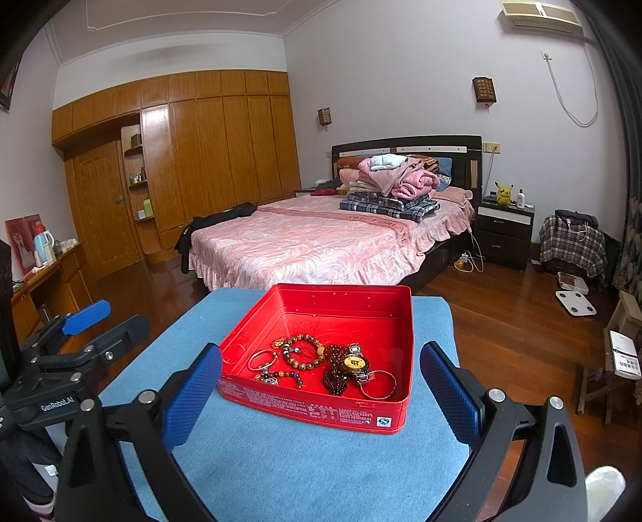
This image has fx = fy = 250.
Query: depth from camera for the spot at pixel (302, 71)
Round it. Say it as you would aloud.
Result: two hundred seventy-five centimetres
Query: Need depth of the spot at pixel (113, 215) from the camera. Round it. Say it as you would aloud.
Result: two hundred thirty-eight centimetres
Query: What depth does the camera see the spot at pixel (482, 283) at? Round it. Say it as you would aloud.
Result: one hundred forty centimetres
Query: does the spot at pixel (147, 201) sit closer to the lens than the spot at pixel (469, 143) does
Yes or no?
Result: no
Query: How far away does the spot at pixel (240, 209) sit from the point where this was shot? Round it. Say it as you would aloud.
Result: one hundred eighty-nine centimetres
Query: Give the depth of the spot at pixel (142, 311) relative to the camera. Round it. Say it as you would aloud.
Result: one hundred sixty-six centimetres
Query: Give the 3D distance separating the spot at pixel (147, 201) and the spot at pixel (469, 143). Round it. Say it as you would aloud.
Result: three hundred fifty-nine centimetres
